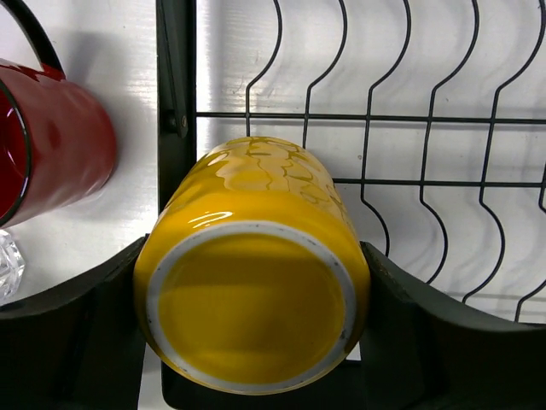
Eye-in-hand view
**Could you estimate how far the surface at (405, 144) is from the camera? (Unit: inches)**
8.6 in

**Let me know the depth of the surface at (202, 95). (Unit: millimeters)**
220 mm

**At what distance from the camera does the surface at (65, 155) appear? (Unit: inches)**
6.8 in

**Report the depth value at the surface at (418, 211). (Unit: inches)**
9.0 in

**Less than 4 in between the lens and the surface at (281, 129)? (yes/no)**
no

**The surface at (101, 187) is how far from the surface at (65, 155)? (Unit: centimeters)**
6.3 cm

